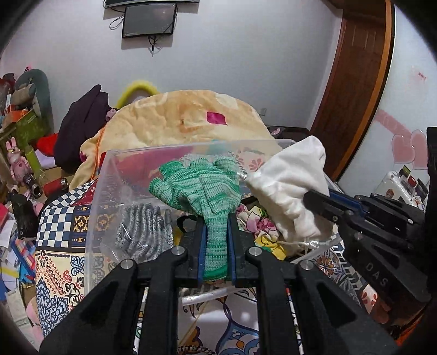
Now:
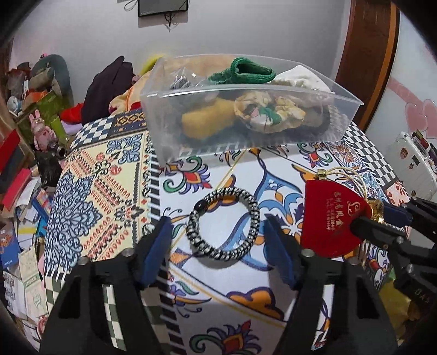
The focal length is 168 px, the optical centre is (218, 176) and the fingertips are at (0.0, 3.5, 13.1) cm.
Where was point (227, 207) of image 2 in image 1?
out of view
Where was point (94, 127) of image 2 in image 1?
[54, 222]
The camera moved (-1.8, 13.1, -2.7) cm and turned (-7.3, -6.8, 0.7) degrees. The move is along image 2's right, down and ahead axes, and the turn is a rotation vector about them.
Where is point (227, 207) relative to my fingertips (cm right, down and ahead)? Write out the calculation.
In image 1: out of view, so can't triangulate
Depth by eye ≈ 13.5 cm
Right of the camera = (x - centre x) * depth / focal length = (227 - 218) * 13.5 / 168 = 0.7 cm
Down from the camera = (y - centre y) * depth / focal length = (207 - 176) * 13.5 / 168 = 2.5 cm
From the fingertips = (right, down, depth) - fingertips = (0.7, 2.5, 13.5) - (0.0, 3.5, 13.1) = (0.7, -1.0, 0.4) cm
If I closed now, would that point be between the fingertips? maybe
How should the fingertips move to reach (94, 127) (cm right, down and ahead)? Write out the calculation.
In image 1: (54, 222)
Lens distortion: too large to triangulate
Depth by eye ≈ 21.3 cm
Right of the camera ≈ -20.5 cm
Down from the camera ≈ -8.1 cm
From the fingertips = (right, down, depth) - fingertips = (-20.5, -8.1, 21.3) - (0.0, 3.5, 13.1) = (-20.5, -11.6, 8.2) cm
If I closed now, would that point be between the fingertips? no
